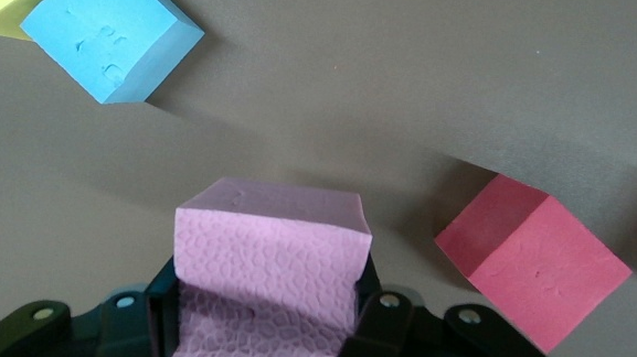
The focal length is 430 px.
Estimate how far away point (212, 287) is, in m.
0.12
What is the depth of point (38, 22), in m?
0.22
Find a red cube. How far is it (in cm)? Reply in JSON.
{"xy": [530, 256], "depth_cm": 21.9}
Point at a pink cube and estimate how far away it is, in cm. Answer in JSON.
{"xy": [269, 272], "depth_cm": 12.4}
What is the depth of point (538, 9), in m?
0.27
